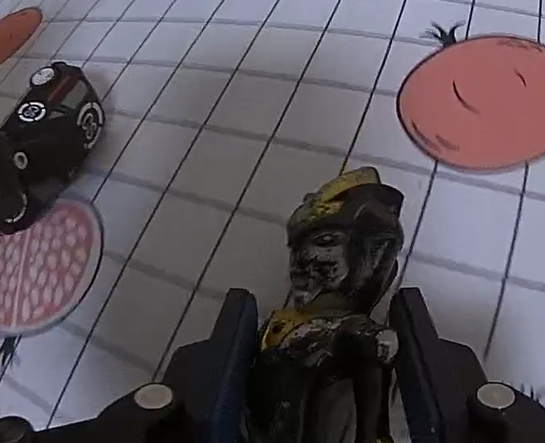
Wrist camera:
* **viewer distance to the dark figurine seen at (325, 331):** 10.3 centimetres.
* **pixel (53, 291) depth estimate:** 16.9 centimetres.
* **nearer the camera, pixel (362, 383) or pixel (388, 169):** Pixel (362, 383).
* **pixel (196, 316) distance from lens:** 15.0 centimetres.
